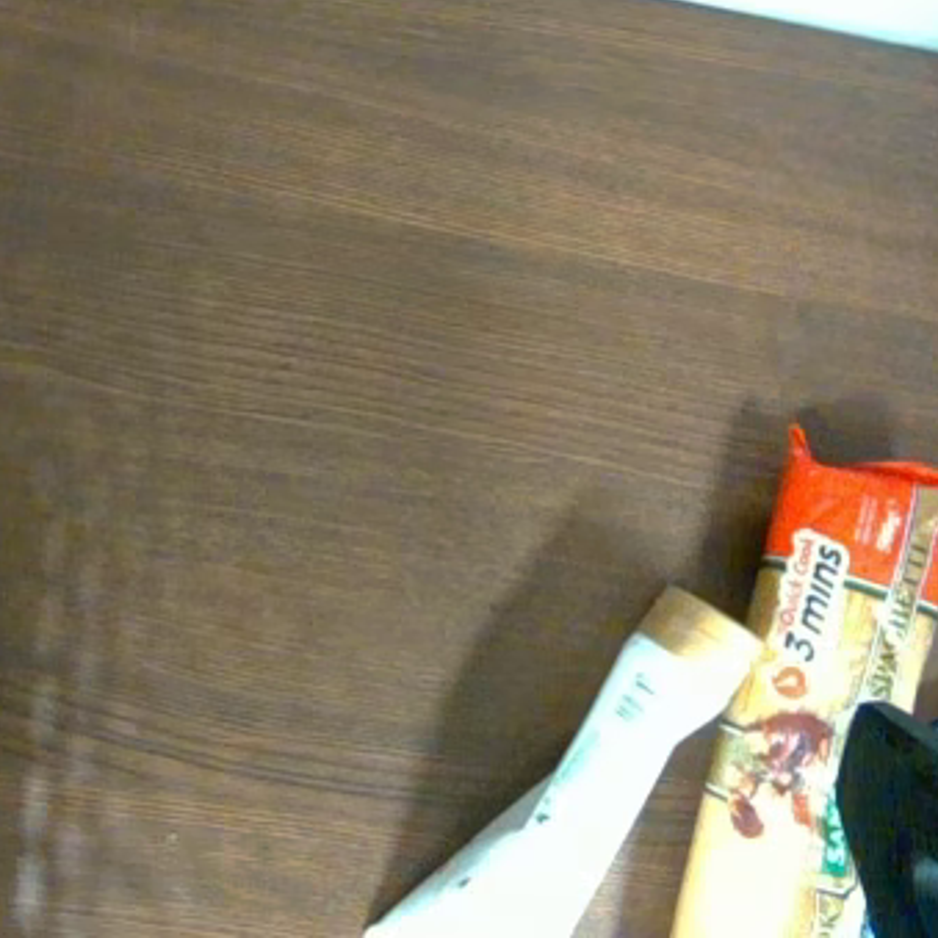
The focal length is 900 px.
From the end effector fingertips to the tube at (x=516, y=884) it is 32.4 centimetres.
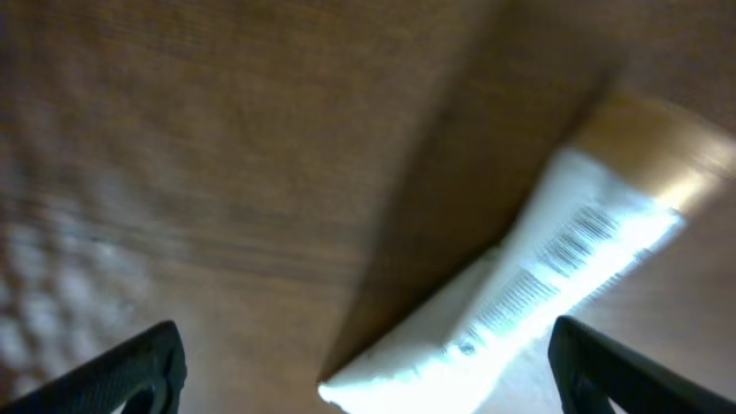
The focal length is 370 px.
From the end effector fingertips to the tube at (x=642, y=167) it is 11.0 centimetres.
